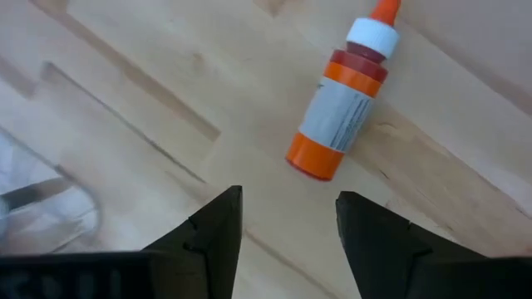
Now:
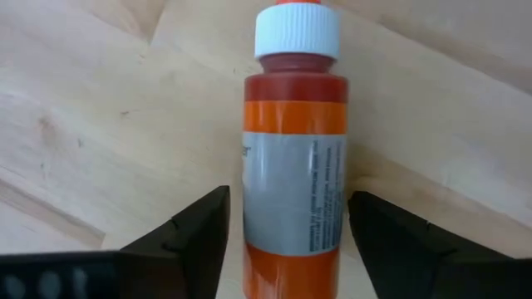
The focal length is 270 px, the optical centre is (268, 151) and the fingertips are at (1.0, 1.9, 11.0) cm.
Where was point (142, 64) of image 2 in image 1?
[267, 30]
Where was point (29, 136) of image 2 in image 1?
[185, 62]
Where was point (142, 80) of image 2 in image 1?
[264, 40]
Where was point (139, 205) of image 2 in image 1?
[242, 113]
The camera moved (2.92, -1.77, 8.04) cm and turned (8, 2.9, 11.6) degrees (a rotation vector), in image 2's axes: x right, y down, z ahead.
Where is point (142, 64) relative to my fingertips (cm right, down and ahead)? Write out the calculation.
Match in image 1: (267, 30)
Lens distortion: small
With the camera's turn undone = (267, 30) rotated by (-8, -2.9, -11.6) degrees = (234, 76)
Disparity in x = 234 - 142 = 92 px
Pixels from centre = 234 - 268 = -34 px
Depth = (focal length · move right - pixels from centre · move ahead) / disparity = (270 · 2.92 - (-34) · 8.04) / 92 = (788.4 - (-273.36)) / 92 = 1061.76 / 92 = 11.5 cm
Right of the camera = (x - centre x) · depth / focal length = (142 - 268) · 11.5 / 270 = -5.4 cm
Down from the camera = (y - centre y) · depth / focal length = (64 - 151) · 11.5 / 270 = -3.7 cm
Offset = (right, down, depth) - fingertips = (-5.4, -3.7, 11.5) - (1.0, 1.9, 11.0) = (-6.4, -5.6, 0.5) cm
Between the fingers? no
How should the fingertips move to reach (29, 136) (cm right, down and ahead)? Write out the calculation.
Match in image 1: (185, 62)
Lens distortion: small
With the camera's turn undone = (185, 62) rotated by (-8, -2.9, -11.6) degrees = (160, 120)
Disparity in x = 160 - 29 = 131 px
Pixels from centre = 160 - 268 = -108 px
Depth = (focal length · move right - pixels from centre · move ahead) / disparity = (270 · 2.92 - (-108) · 8.04) / 131 = (788.4 - (-868.32)) / 131 = 1656.72 / 131 = 12.6 cm
Right of the camera ≈ -11.3 cm
Down from the camera ≈ -0.7 cm
Offset = (right, down, depth) - fingertips = (-11.3, -0.7, 12.6) - (1.0, 1.9, 11.0) = (-12.3, -2.6, 1.6) cm
Between the fingers? no
